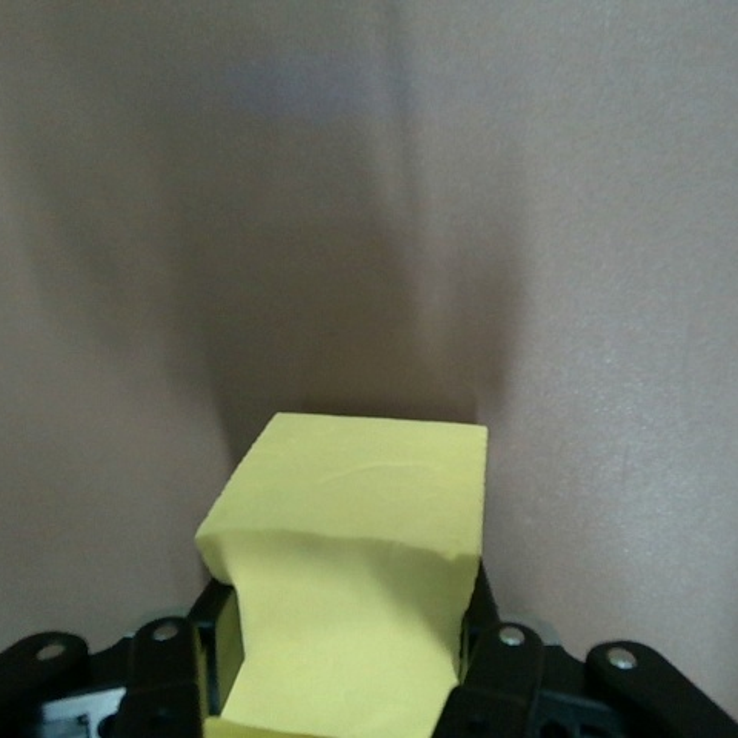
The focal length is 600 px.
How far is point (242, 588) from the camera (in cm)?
13.1
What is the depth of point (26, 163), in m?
0.172
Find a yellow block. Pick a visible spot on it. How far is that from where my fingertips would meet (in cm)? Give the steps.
Where the fingertips would meet: at (354, 600), depth ≈ 16.4 cm
Yellow block: at (345, 526), depth ≈ 12.7 cm
Ahead = object depth − fingertip depth = 12.7 − 16.4 = -3.7 cm
Right of the fingertips ≈ 0.0 cm
Down from the fingertips ≈ -3.0 cm
Total distance = √(ahead² + right² + down²) = √((-3.7)² + 0.0² + (-3.0)²) = 4.8 cm
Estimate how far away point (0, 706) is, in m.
0.092
